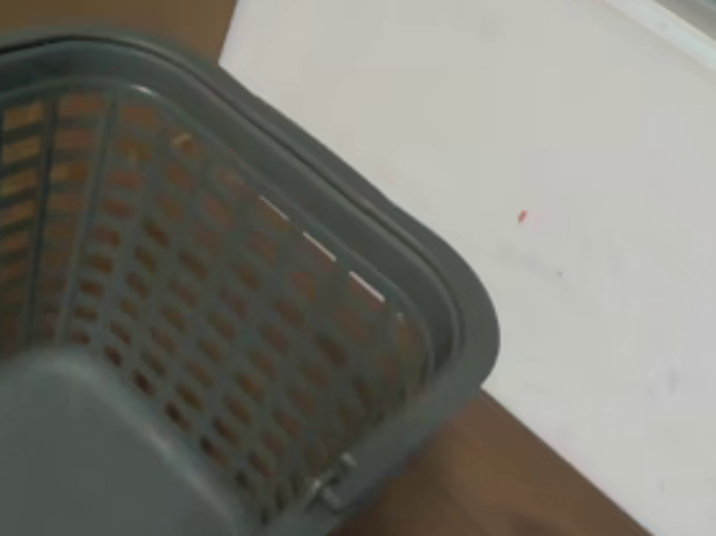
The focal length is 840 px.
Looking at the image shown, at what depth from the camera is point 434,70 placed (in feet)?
2.316

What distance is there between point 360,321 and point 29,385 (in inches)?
10.48

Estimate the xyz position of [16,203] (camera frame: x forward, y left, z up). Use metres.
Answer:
(0.470, 0.196, 0.037)

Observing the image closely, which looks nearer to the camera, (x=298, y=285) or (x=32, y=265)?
(x=298, y=285)

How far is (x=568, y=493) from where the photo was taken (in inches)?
28.98

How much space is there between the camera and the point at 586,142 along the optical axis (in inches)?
25.55

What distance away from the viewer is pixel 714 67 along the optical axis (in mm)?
577

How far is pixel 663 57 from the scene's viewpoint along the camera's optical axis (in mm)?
595

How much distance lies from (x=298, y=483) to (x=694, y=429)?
1.162ft

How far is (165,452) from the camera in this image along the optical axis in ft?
1.846

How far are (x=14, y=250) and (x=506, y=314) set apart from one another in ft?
1.402

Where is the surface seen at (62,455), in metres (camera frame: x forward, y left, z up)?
(0.535, 0.194, -0.123)

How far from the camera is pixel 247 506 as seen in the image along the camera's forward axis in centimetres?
54.3

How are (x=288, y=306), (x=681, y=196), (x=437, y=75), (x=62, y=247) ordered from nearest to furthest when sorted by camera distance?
(x=288, y=306), (x=62, y=247), (x=681, y=196), (x=437, y=75)

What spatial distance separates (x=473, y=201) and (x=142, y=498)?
0.372 meters

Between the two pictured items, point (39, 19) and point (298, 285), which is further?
point (39, 19)

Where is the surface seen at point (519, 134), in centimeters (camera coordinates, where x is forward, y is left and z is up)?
(68.0, -12.9, 10.7)

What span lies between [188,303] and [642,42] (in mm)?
366

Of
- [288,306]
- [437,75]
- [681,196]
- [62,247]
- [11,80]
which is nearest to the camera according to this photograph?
[11,80]

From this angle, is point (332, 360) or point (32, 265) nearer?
point (332, 360)

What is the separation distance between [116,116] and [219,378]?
172 millimetres

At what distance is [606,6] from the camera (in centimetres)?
60.6

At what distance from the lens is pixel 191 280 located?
0.504 meters
